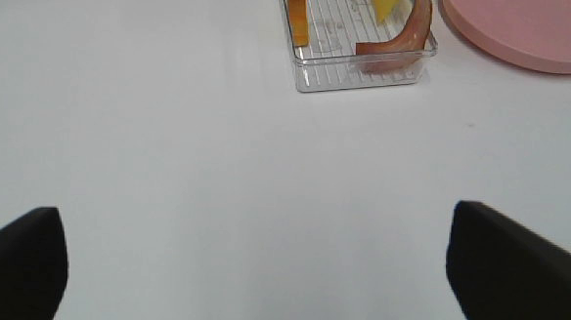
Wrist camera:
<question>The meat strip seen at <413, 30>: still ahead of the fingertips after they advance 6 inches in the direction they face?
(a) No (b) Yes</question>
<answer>(b) Yes</answer>
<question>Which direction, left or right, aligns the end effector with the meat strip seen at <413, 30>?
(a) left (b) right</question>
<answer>(b) right</answer>
